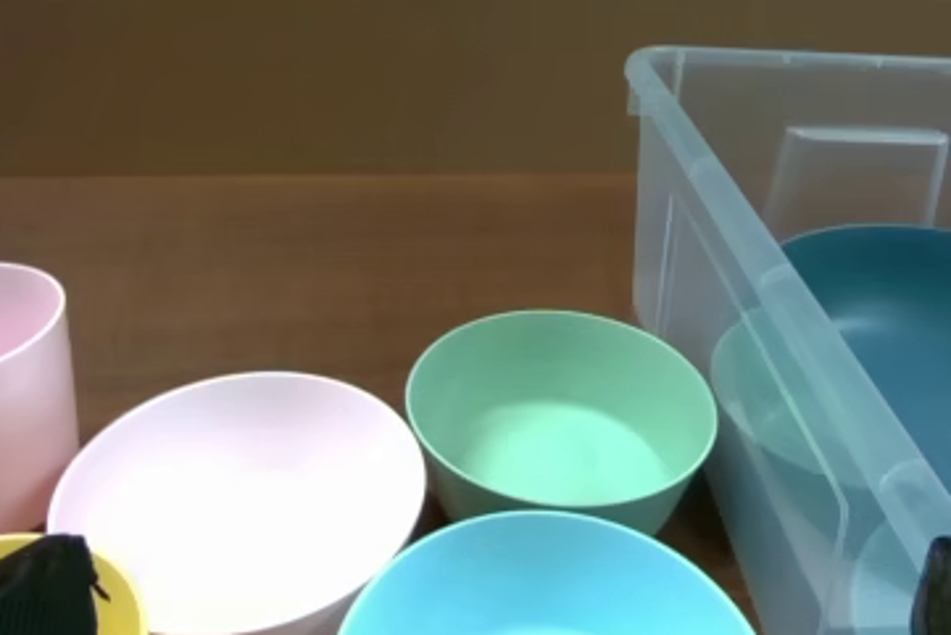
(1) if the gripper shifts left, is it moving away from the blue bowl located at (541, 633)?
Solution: yep
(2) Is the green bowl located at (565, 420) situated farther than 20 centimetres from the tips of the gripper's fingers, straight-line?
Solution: yep
